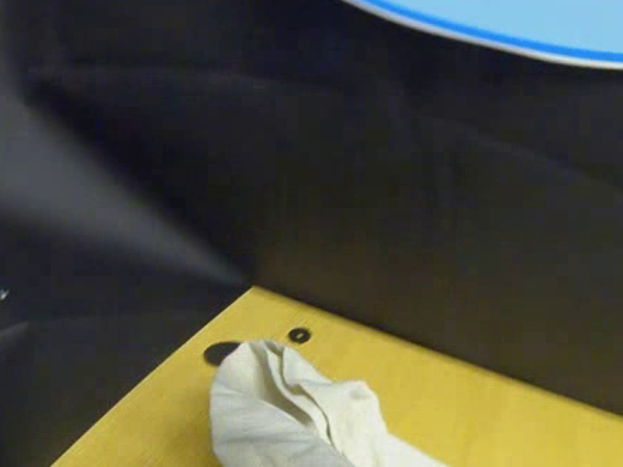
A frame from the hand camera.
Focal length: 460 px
Input: Which one is closer to the lens, pixel x=198, y=336 or pixel x=141, y=41, in this image? Return JSON.
Output: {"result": "pixel x=141, y=41"}
Input: I want to know how far pixel x=619, y=332 is from the camera. I need it in millimeters. Return JSON.
Output: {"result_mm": 313}
Input: From where this photo was taken, how far away is pixel x=435, y=282, in millimeters? Return JSON.
Output: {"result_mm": 387}
Input: depth from camera for pixel x=400, y=220
I need it in millimeters. Return JSON.
Output: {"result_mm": 359}
Input: Measure the straight-line distance from pixel x=198, y=336 to pixel x=141, y=41. I need it in millimeters. Return JSON.
Output: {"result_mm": 339}
Input: Which one is farther, camera-wise: pixel x=193, y=439 or pixel x=176, y=393? Return JSON.
Output: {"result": "pixel x=176, y=393"}
